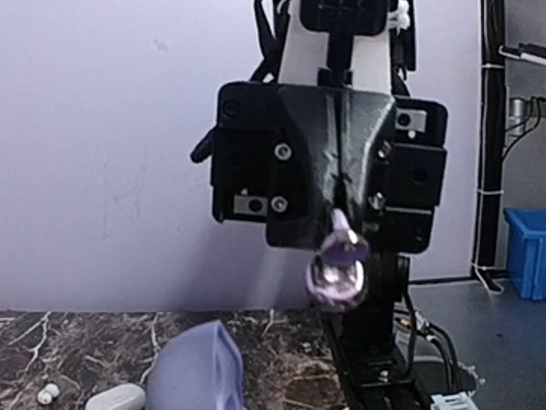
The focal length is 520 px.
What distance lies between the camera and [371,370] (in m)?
0.548

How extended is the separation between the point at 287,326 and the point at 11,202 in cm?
49.3

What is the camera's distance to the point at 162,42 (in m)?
0.743

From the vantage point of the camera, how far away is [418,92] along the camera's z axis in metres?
0.773

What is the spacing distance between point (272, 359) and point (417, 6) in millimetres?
560

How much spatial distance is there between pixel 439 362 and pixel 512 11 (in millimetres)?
705

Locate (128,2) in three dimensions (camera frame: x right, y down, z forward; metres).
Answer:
(-0.220, -0.308, 0.727)

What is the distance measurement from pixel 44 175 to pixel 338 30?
27.53 inches

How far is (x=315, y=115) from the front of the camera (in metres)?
0.184

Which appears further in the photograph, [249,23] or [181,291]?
[181,291]

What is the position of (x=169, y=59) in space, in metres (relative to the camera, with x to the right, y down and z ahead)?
(-0.156, -0.219, 0.749)

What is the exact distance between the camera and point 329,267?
0.139m

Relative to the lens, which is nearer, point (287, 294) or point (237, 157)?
point (237, 157)

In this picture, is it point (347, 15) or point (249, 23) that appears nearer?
point (347, 15)

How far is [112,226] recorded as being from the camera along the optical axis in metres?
0.799

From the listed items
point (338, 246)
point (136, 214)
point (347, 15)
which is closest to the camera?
point (338, 246)

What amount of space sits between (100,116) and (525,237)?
2.194ft

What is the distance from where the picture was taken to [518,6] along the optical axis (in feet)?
2.925

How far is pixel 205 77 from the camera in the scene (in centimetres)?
75.6

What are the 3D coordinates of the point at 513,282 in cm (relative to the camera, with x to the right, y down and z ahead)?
(39.4, 12.6, 78.1)

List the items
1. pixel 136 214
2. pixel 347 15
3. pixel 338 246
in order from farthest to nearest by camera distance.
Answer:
pixel 136 214
pixel 347 15
pixel 338 246

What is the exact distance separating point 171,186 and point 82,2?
0.323 metres

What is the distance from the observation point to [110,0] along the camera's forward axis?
0.725 metres
